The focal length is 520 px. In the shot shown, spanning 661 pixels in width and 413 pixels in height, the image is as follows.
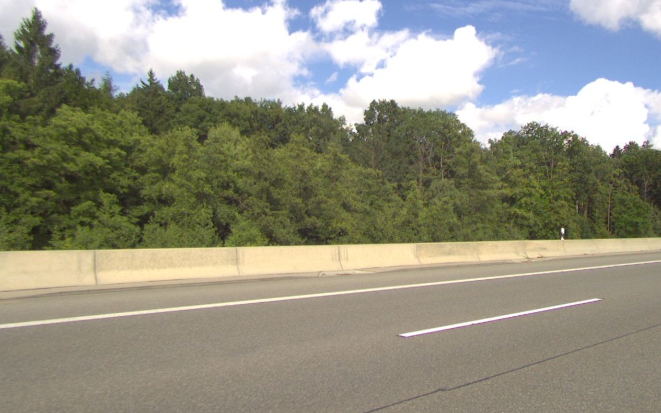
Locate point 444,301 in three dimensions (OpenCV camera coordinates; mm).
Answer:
(2172, 1738, 9702)

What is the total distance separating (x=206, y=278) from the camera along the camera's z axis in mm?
12598

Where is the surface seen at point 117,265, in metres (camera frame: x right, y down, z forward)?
(-4.85, 1.31, 11.99)

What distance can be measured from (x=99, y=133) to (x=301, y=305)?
35.3 meters

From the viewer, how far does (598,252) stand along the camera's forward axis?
25.6 meters

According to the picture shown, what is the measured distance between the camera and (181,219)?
38245mm

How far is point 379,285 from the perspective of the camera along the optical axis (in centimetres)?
1216

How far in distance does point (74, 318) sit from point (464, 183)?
59637 millimetres

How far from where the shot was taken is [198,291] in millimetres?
10969

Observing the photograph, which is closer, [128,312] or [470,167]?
[128,312]

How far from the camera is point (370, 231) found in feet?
155

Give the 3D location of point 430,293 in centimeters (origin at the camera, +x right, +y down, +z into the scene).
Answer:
(215, 179, 1101)

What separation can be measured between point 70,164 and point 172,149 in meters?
10.3

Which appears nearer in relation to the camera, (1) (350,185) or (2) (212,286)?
(2) (212,286)

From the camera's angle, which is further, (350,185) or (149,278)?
(350,185)

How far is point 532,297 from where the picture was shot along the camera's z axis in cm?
1044

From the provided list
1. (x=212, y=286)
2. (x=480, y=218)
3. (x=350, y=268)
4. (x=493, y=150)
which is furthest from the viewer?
(x=493, y=150)

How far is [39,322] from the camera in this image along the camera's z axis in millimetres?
7699

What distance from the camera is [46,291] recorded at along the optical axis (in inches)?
410

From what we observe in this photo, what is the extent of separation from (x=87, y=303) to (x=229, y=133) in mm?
54447

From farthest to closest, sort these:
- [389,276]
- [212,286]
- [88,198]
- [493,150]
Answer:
[493,150] > [88,198] > [389,276] > [212,286]

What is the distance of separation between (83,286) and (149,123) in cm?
5661

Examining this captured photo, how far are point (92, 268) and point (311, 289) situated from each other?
16.0 feet
